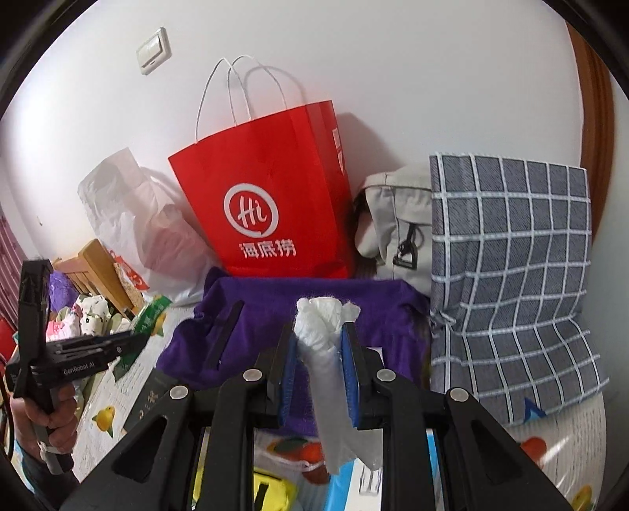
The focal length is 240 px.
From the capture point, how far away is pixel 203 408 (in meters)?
0.061

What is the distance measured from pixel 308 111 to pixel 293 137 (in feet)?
0.115

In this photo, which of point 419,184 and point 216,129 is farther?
point 216,129

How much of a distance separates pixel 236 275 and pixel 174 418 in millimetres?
395

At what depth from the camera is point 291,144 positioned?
24.9 cm

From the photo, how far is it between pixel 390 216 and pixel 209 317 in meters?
0.324

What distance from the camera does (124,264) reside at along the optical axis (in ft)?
1.100

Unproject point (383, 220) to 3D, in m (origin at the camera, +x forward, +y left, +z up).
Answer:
(0.306, -0.084, 0.061)

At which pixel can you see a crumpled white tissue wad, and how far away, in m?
(324,346), 0.113 m

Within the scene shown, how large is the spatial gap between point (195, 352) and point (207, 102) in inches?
16.86

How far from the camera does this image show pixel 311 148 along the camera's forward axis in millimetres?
249

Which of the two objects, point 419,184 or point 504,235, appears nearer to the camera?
point 504,235

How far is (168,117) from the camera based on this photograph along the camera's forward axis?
35.1 cm

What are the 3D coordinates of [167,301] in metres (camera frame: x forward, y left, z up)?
(0.235, 0.173, -0.039)

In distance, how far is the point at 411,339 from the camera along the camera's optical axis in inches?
9.94

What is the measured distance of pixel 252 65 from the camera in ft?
0.912

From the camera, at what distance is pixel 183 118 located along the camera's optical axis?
13.81 inches
